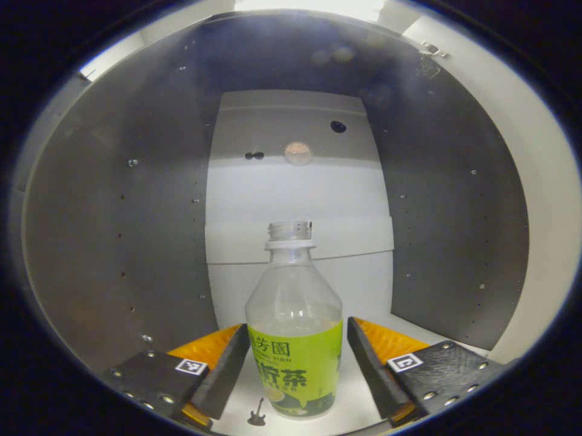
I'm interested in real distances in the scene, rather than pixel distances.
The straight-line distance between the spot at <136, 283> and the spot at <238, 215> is 0.25 meters.
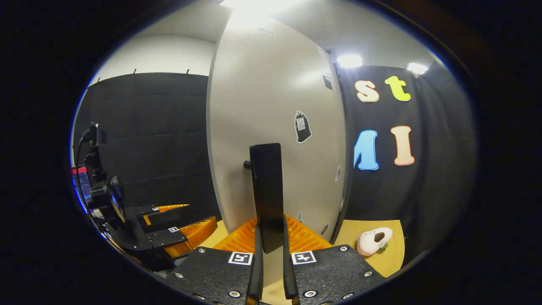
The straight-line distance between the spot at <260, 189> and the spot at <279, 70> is 0.17 meters.
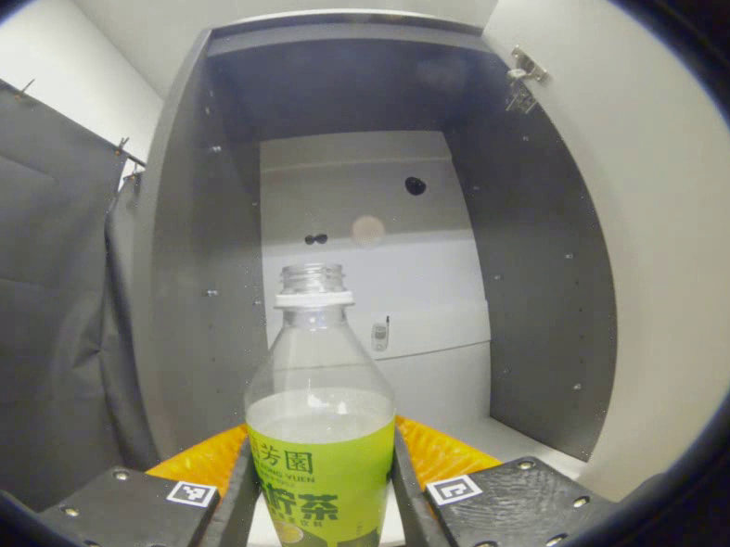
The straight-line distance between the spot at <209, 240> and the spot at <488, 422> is 0.54 meters.
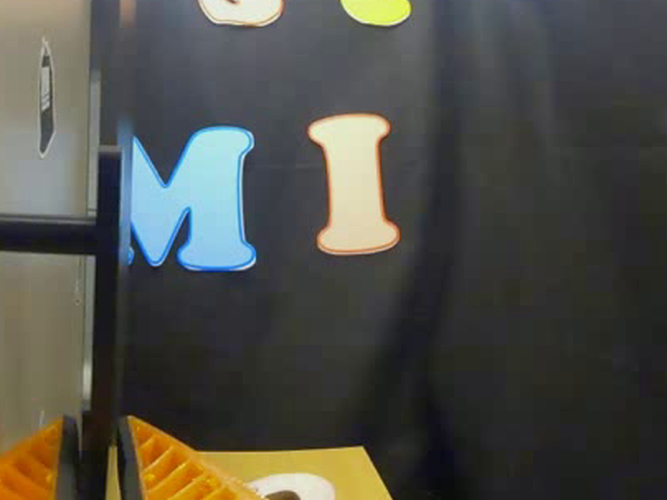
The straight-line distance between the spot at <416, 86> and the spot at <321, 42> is 0.23 meters.
